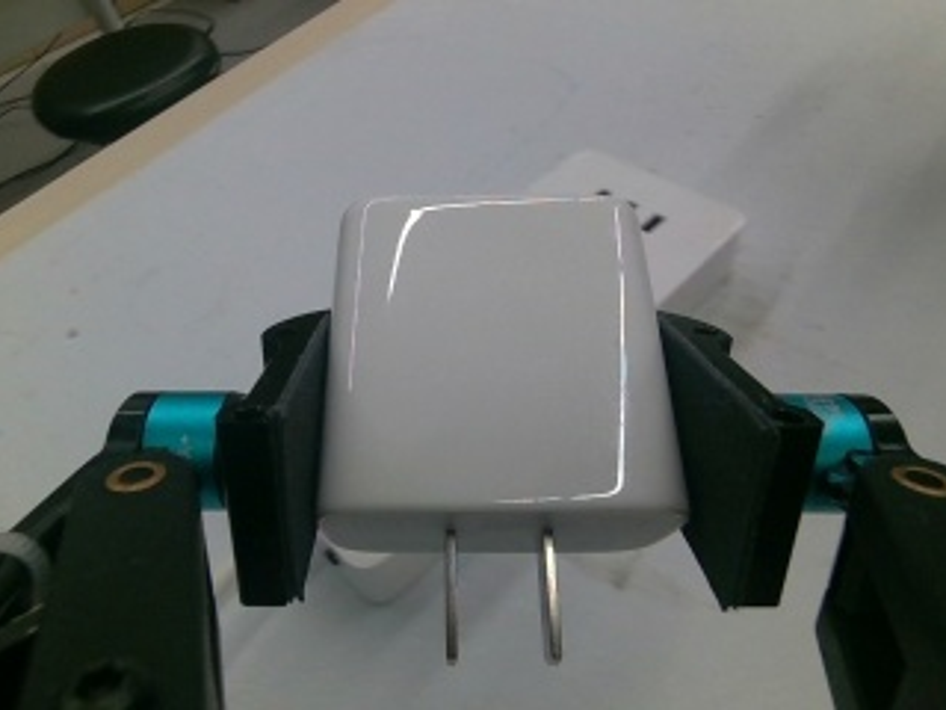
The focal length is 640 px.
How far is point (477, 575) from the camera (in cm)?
21.5
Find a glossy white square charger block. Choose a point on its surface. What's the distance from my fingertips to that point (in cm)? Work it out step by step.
Where the fingertips would meet: pixel (486, 397), depth ≈ 11.4 cm
Glossy white square charger block: pixel (498, 436), depth ≈ 8.7 cm
Forward = object depth - fingertip depth = 8.7 - 11.4 = -2.7 cm
Right of the fingertips ≈ -0.1 cm
Down from the fingertips ≈ 0.4 cm
Total distance = √(forward² + right² + down²) = √((-2.7)² + (-0.1)² + 0.4²) = 2.7 cm
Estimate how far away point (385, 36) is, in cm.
48.2
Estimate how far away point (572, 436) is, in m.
0.086
